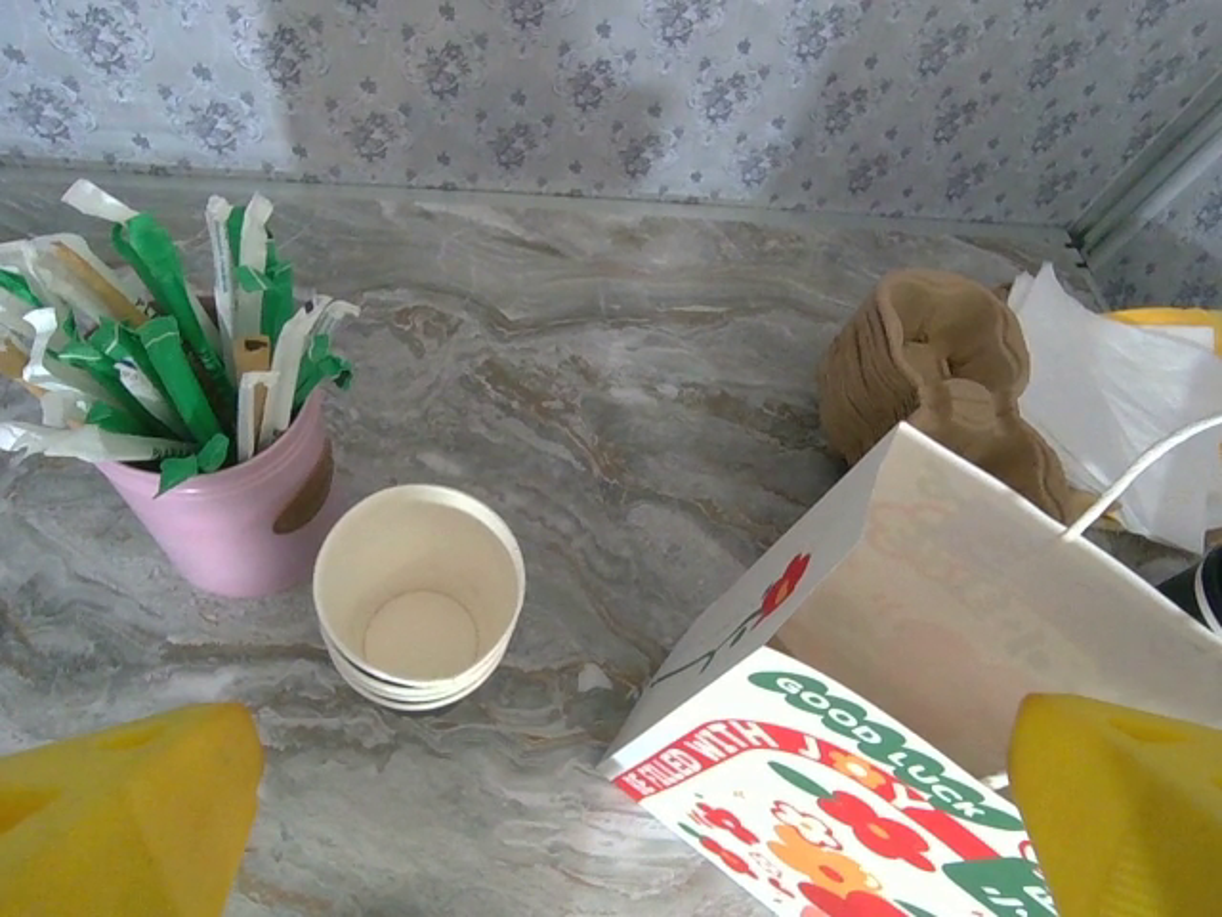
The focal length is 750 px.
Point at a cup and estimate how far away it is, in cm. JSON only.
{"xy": [417, 572], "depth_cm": 39.9}
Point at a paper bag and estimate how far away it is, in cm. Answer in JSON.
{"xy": [923, 591], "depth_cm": 33.9}
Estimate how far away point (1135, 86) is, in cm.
69.3
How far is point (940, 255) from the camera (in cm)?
75.2
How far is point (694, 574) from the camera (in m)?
0.524
